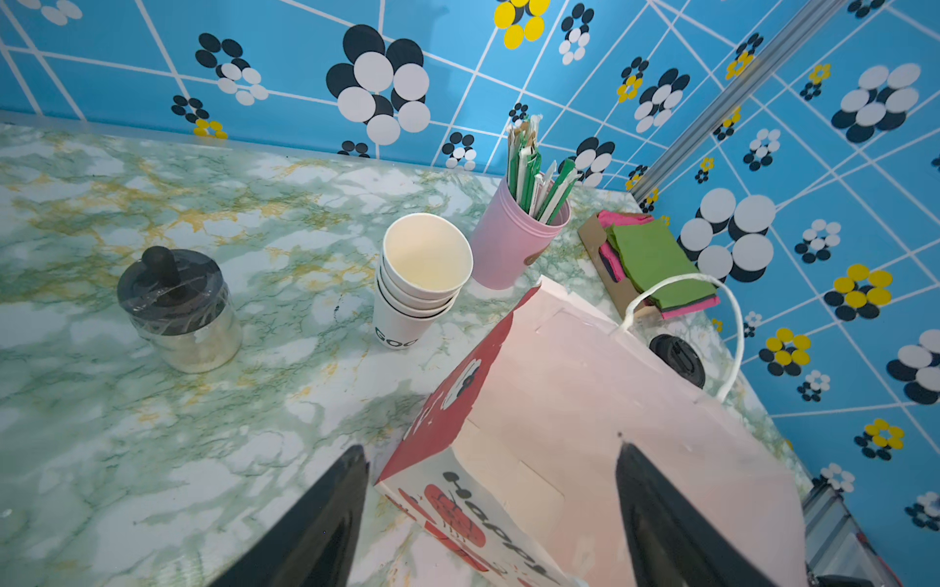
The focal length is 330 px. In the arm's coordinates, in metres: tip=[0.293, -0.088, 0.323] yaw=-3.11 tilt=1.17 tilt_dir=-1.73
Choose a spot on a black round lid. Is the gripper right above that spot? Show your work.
Black round lid: pixel (678, 356)
Spot straight below the gripper: (354, 524)
Gap right in the image ≈ 0.371 m
Gap up in the image ≈ 0.174 m
Image right, in the arm's axes = (cos(yaw), sin(yaw)) = (cos(-3.11), sin(-3.11)) = (-1.000, -0.032)
Image up, in the arm's axes = (-sin(yaw), cos(yaw)) = (0.032, -1.000)
Move = gap right × image right + gap up × image up = 0.371 × (-1.000, -0.032) + 0.174 × (0.032, -1.000) = (-0.365, -0.186) m
New position = tip + move = (0.293, -0.088) + (-0.365, -0.186) = (-0.072, -0.274) m
Length of the move = √((-0.365)² + (-0.186)²) = 0.410 m
Lined up (within 0.02 m)? 0.410 ≥ 0.02, so no
